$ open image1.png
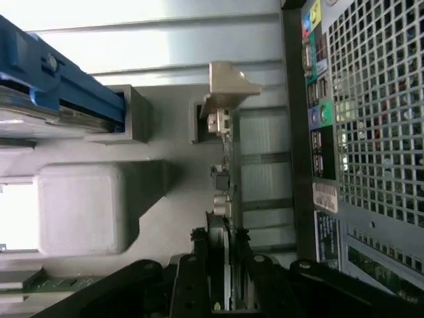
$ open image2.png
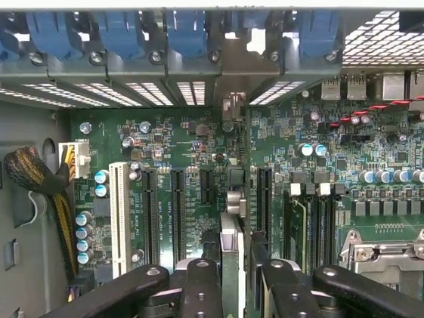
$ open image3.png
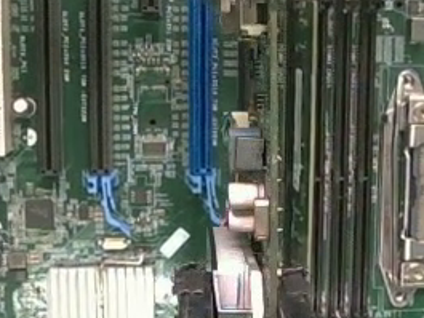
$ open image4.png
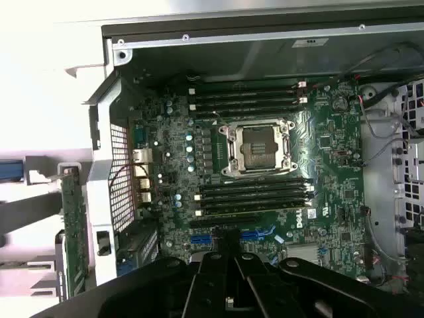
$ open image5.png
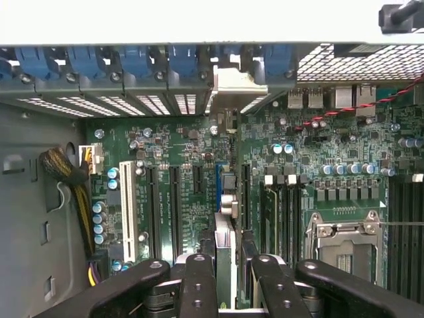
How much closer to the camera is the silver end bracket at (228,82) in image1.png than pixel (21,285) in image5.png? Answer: 0.037 m
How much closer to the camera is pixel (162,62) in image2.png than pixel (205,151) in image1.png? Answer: 0.114 m
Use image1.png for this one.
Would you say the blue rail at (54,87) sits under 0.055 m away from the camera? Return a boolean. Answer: false
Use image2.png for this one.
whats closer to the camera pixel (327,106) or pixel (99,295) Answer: pixel (99,295)
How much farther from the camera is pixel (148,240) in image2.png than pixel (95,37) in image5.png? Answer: 0.134 m
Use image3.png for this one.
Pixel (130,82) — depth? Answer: 0.253 m
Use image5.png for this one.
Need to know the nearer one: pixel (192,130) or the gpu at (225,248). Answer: the gpu at (225,248)
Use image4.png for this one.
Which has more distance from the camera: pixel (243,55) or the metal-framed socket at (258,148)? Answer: the metal-framed socket at (258,148)
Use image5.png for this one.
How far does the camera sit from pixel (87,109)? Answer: 0.173 m
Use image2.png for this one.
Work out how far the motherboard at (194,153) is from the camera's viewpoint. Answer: 0.211 m
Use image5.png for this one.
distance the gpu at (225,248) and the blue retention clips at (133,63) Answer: 0.096 m
